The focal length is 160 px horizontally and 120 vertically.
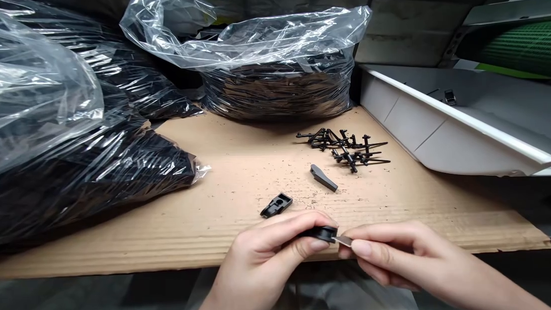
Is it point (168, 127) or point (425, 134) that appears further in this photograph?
point (168, 127)

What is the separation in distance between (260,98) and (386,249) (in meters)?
0.279

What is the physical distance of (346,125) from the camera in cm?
33.9

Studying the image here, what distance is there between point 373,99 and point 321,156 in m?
0.261

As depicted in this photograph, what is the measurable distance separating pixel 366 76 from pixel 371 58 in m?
0.085

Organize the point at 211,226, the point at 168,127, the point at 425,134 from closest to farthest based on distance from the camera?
the point at 211,226
the point at 425,134
the point at 168,127

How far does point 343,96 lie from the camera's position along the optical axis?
0.305 metres

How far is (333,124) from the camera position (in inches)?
13.67

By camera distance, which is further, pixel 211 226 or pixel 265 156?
pixel 265 156

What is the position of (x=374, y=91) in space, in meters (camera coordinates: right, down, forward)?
(0.236, -0.202, 0.347)

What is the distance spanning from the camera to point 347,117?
37.3 cm

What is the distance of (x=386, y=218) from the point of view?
171 millimetres

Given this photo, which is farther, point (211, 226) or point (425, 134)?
point (425, 134)

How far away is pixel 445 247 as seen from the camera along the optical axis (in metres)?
0.092

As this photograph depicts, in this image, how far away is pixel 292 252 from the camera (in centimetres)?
11.6

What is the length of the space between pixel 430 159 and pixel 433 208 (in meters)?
0.094

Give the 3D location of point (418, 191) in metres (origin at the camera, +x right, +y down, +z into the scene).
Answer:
(0.198, 0.068, 0.193)

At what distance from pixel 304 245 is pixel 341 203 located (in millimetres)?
96

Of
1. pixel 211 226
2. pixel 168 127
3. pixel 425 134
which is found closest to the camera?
pixel 211 226

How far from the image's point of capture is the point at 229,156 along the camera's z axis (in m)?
0.277

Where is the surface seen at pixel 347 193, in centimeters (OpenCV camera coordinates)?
(9.7, 6.9, 20.2)

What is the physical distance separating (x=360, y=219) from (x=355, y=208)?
1.7cm

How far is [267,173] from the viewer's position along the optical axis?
24.2 cm
